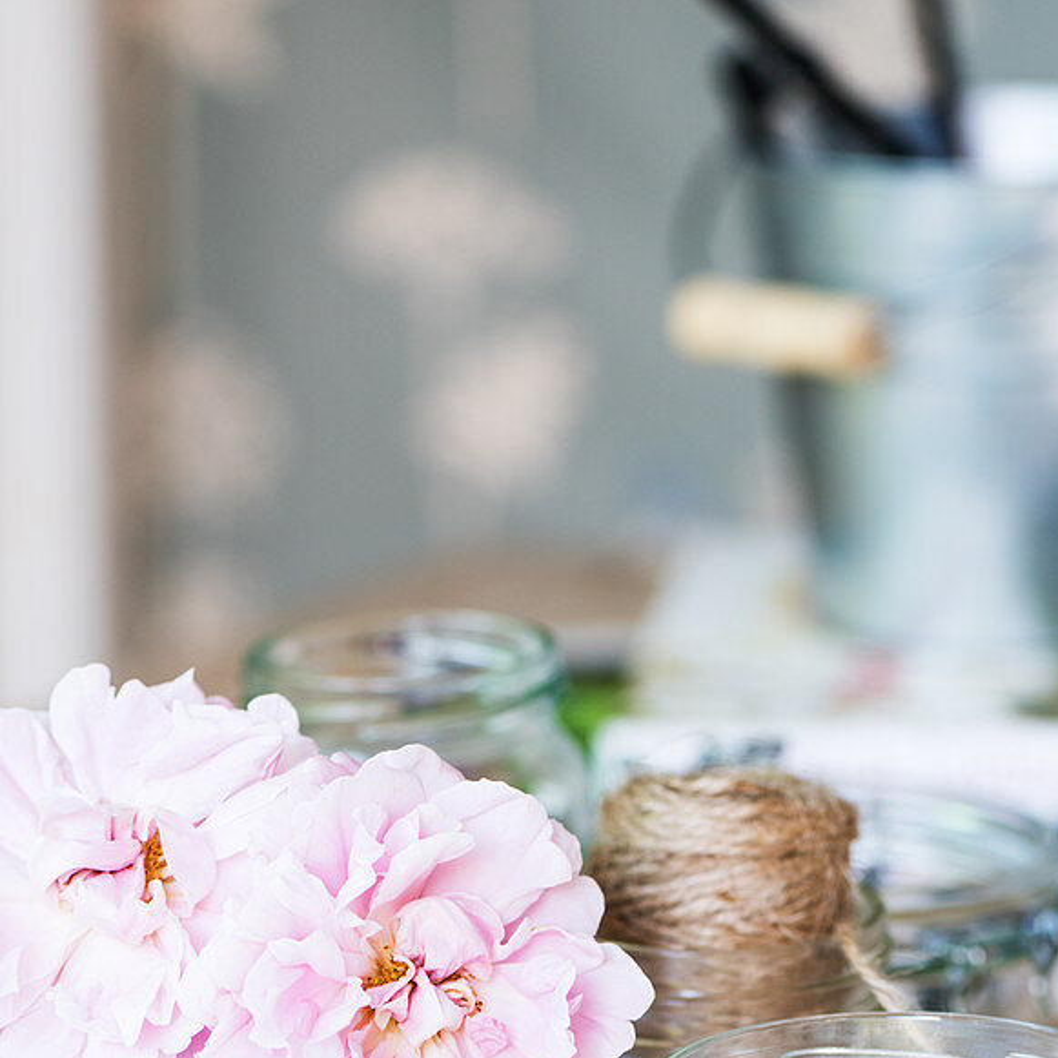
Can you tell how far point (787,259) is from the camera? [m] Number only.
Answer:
0.988
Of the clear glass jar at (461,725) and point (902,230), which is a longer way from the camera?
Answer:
point (902,230)
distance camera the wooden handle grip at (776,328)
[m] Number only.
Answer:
0.978
